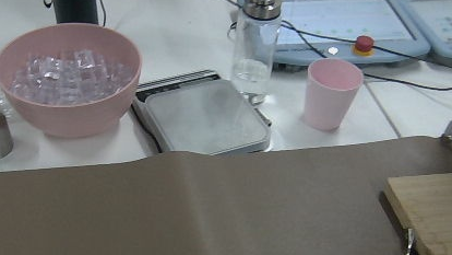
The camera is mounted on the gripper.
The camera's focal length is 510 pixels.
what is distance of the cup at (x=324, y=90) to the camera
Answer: 27.7 inches
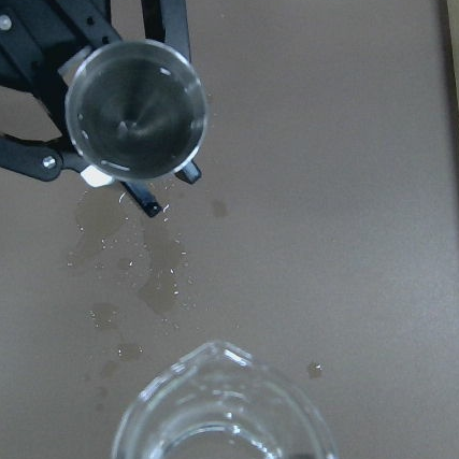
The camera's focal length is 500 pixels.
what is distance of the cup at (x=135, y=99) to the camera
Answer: 7.4 inches
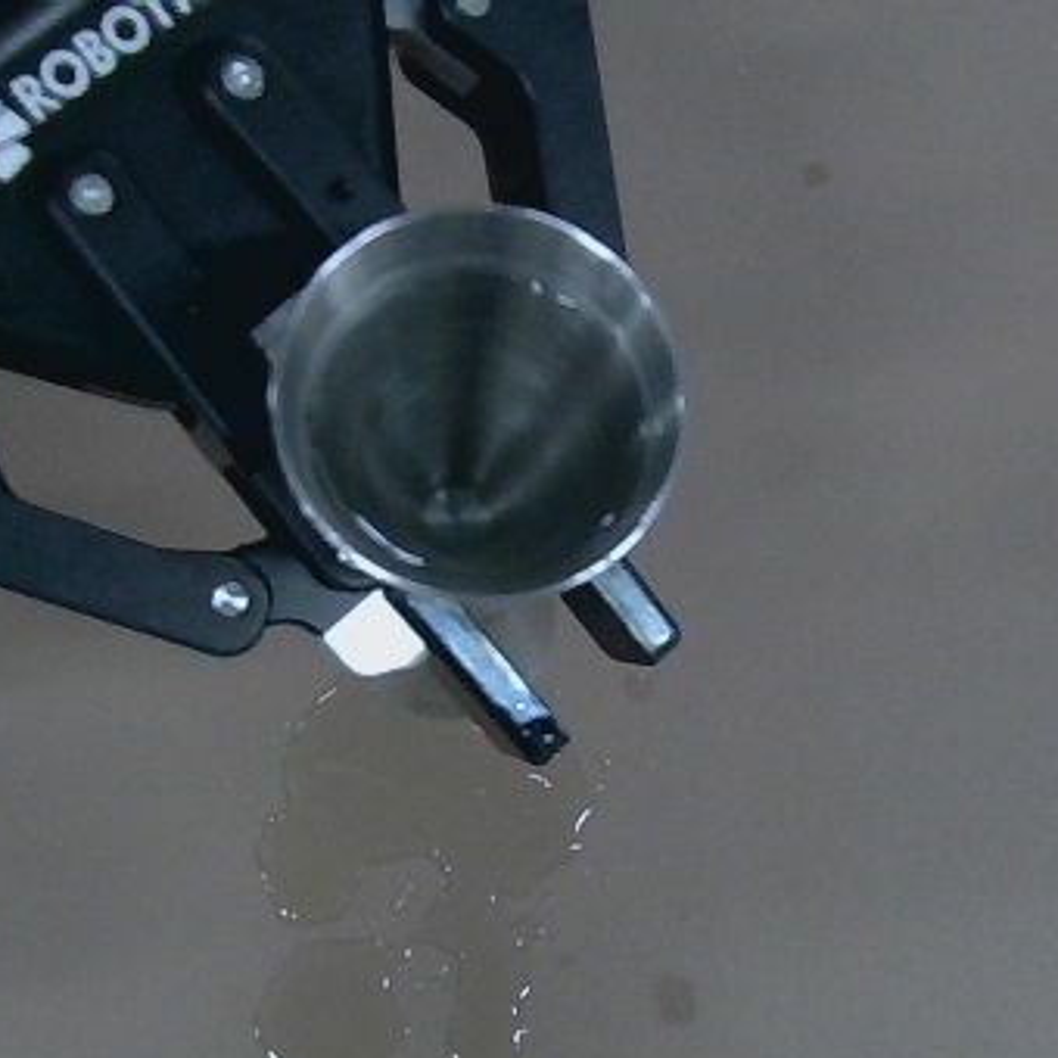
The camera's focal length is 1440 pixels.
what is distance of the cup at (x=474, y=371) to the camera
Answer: 7.1 inches
